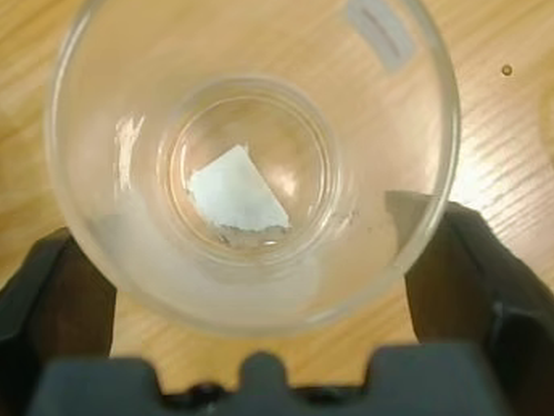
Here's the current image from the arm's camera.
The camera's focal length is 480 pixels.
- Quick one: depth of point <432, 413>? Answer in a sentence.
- Measured from the camera, point <432, 413> is 5.0 cm away.
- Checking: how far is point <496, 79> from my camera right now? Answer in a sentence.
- Along the camera's viewing axis, point <496, 79> is 17.3 cm out.
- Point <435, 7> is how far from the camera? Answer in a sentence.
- The depth of point <435, 7> is 17.2 cm.
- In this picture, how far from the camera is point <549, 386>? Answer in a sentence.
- Looking through the camera, point <549, 386> is about 7.7 cm away.
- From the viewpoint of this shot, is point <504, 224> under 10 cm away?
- No.
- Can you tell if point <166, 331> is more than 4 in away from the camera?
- Yes.
